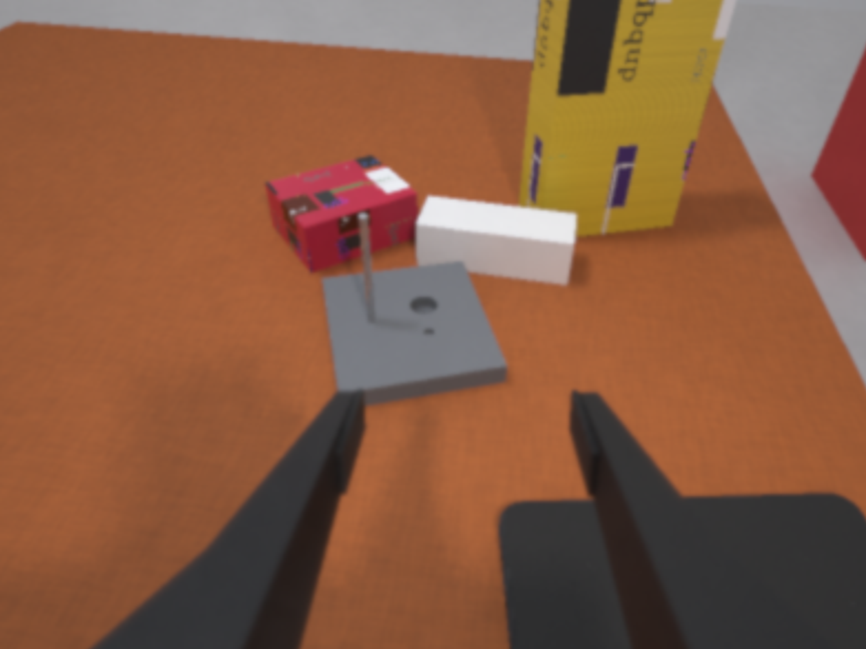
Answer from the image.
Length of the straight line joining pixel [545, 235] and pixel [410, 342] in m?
roughly 0.107m
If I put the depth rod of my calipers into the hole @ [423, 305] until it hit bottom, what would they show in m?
roughly 0.007m
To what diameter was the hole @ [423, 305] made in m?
roughly 0.015m
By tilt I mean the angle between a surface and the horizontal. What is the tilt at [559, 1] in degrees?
roughly 89 deg
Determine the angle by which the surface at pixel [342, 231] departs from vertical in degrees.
roughly 0 deg
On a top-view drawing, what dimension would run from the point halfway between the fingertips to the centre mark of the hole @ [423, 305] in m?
roughly 0.186m
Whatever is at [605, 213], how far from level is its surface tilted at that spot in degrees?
roughly 90 deg
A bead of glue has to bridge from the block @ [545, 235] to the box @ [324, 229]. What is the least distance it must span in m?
roughly 0.006m
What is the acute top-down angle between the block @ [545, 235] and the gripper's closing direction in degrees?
roughly 10 deg
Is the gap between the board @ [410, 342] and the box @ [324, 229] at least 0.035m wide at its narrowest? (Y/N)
N
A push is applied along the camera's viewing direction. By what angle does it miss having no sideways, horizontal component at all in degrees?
roughly 48 deg
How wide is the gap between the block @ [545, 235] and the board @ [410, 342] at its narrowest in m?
roughly 0.005m
